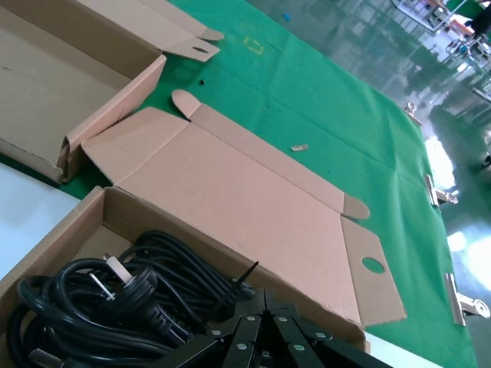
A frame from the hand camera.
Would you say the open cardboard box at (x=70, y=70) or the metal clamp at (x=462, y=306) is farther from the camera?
the metal clamp
